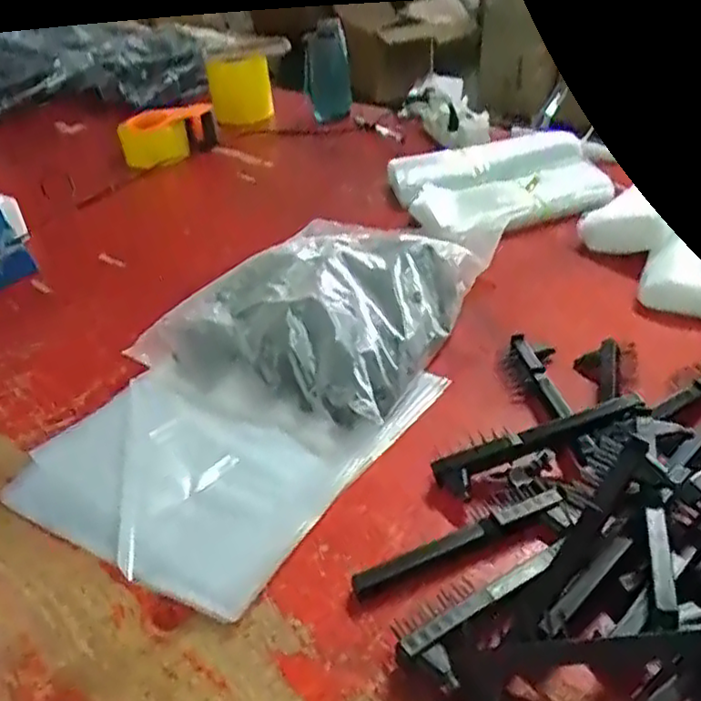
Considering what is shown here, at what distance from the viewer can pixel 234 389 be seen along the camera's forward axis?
0.676 m

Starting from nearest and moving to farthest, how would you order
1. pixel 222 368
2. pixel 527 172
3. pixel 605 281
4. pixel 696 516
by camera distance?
pixel 696 516 → pixel 222 368 → pixel 605 281 → pixel 527 172

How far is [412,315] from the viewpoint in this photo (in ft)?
2.380

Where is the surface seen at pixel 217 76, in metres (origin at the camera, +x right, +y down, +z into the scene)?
(-0.269, -0.553, 1.388)

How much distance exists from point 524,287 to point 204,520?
45.9 centimetres

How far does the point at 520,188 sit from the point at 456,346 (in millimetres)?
365

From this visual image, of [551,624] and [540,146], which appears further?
[540,146]

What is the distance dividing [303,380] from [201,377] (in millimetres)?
114

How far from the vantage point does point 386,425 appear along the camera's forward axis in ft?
2.102

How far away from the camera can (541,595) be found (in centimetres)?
47.1

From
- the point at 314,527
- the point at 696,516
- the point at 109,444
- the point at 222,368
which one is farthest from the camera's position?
the point at 222,368

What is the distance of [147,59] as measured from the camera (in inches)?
64.99

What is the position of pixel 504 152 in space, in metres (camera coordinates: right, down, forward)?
(0.232, -0.298, 1.042)

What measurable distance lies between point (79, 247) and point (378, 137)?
2.115 feet

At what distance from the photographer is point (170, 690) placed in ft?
1.492

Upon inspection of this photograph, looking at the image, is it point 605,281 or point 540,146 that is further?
point 540,146

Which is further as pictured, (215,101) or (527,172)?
(215,101)

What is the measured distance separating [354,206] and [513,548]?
0.902m

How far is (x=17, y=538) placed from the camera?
573 millimetres

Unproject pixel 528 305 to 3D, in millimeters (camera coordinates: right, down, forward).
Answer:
(202, -51, 788)

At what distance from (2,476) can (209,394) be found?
0.198 metres

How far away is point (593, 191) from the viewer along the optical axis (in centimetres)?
98.0

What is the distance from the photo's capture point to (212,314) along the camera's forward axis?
73.6 centimetres
